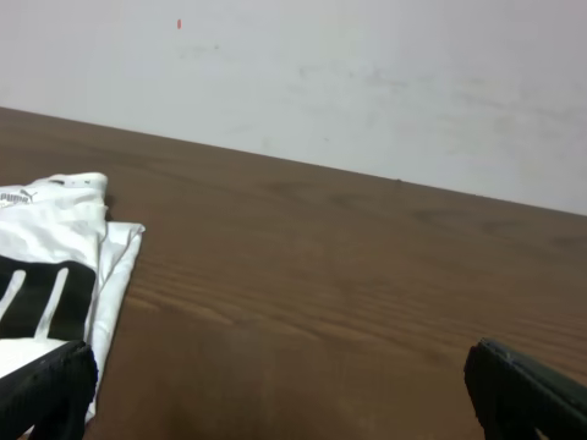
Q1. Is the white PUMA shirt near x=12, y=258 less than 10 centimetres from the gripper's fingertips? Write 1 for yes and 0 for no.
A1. 0

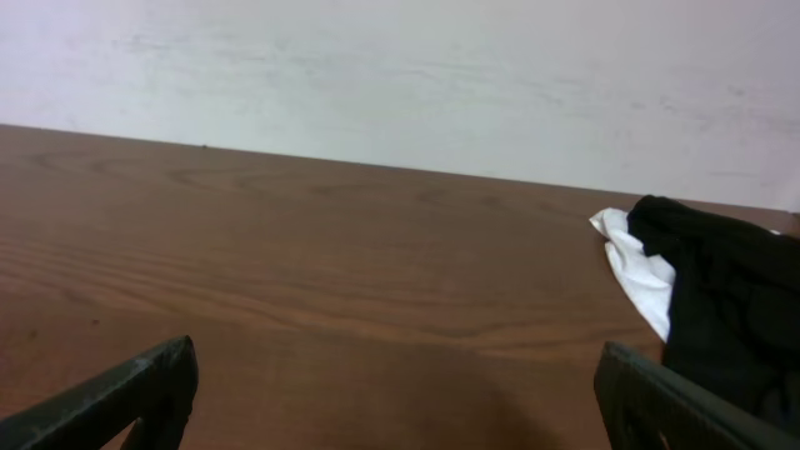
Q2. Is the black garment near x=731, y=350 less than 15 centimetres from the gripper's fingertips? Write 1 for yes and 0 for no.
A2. 0

